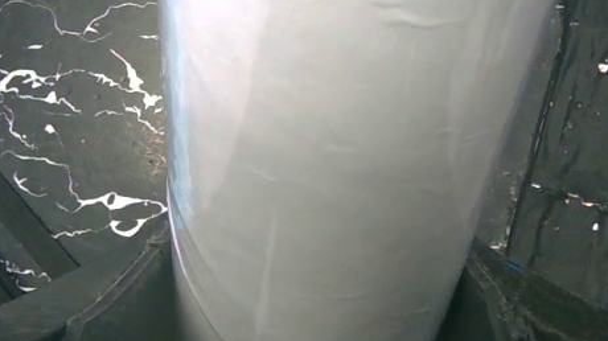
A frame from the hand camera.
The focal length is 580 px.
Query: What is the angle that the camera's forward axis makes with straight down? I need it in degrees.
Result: 14
